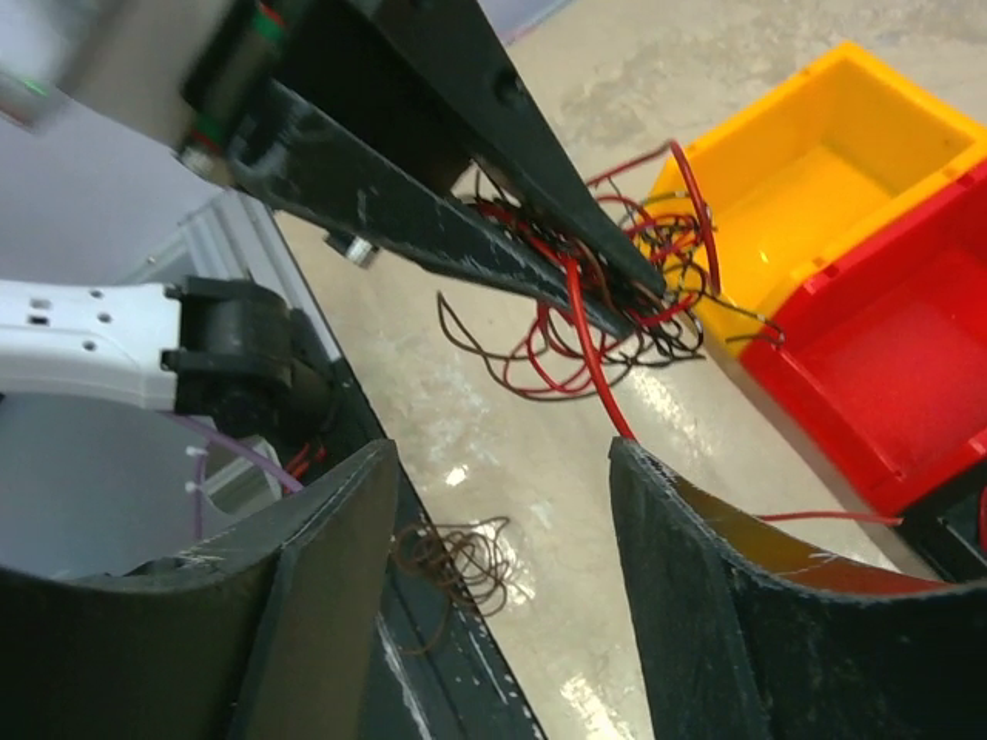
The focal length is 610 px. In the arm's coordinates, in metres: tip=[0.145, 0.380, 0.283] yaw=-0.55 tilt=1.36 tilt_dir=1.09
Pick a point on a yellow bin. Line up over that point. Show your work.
Yellow bin: pixel (848, 145)
Going straight down, the gripper lands at: (631, 591)
Error right in the image ≈ 0.184 m
Error up in the image ≈ 0.291 m
Image right, in the arm's axes = (cos(yaw), sin(yaw)) = (cos(-0.55), sin(-0.55)) = (0.853, -0.523)
Image up, in the arm's axes = (-sin(yaw), cos(yaw)) = (0.523, 0.853)
Move = error right × image right + error up × image up = 0.184 × (0.853, -0.523) + 0.291 × (0.523, 0.853) = (0.309, 0.152) m
New position = tip + move = (0.145, 0.380) + (0.309, 0.152) = (0.454, 0.532) m
Length of the move = √(0.309² + 0.152²) = 0.344 m
Lined up before moving (within 0.02 m)? 0.344 ≥ 0.02, so no
